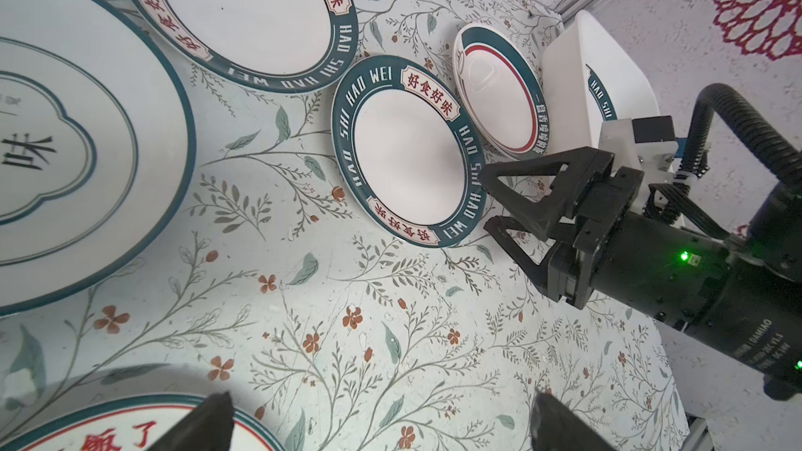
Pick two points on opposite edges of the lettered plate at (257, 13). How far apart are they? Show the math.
Real size ≈ 16.8 cm
Edge pixels: (149, 21), (356, 21)
Apparent size = 356 - 149 = 207 px
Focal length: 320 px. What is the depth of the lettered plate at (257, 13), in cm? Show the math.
Distance = focal length × real size / apparent size = 320 × 16.8 / 207 = 26.0 cm
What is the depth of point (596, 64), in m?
0.526
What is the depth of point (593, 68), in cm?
52.9
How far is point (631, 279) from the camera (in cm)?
19.4
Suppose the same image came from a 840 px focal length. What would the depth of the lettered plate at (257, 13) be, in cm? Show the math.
Distance = focal length × real size / apparent size = 840 × 16.8 / 207 = 68.2 cm
